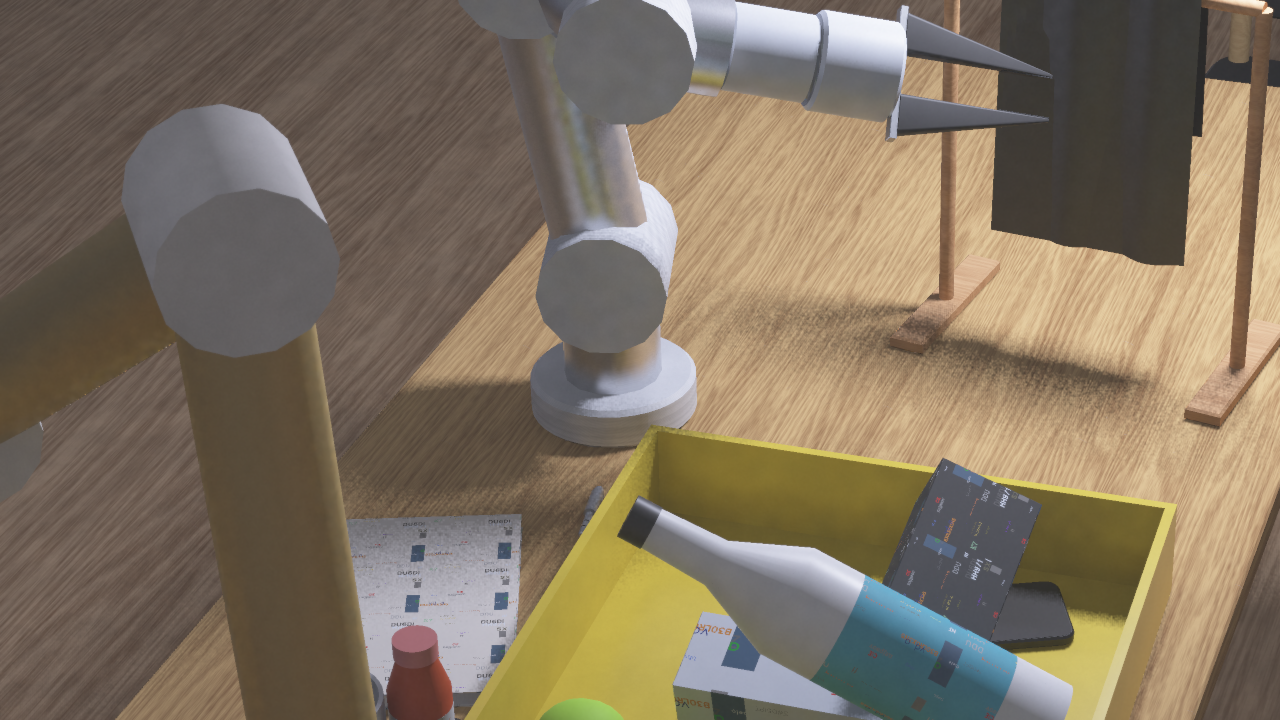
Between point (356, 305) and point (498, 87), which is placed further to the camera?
point (498, 87)

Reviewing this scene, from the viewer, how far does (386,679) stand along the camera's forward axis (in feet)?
6.874

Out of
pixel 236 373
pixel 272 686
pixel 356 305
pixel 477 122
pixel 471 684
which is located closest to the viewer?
pixel 236 373

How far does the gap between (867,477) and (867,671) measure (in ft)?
1.186

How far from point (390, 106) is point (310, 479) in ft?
12.037

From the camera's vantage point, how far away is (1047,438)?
236.1 centimetres

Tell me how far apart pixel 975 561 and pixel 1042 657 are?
0.153 meters

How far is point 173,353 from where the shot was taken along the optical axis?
4.364 m

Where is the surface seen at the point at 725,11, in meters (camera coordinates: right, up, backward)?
(0.063, 0.255, -2.175)

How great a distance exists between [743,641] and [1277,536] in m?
2.000

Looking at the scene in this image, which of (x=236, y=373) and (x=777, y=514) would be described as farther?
(x=777, y=514)

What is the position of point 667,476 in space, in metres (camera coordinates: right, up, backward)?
(0.021, -0.089, -2.268)

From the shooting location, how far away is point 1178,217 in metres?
2.374

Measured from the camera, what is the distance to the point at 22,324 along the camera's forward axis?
1494 millimetres

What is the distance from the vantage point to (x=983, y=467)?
232.8 cm

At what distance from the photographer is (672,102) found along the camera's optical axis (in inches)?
85.11

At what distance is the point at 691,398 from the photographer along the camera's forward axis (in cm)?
239.4
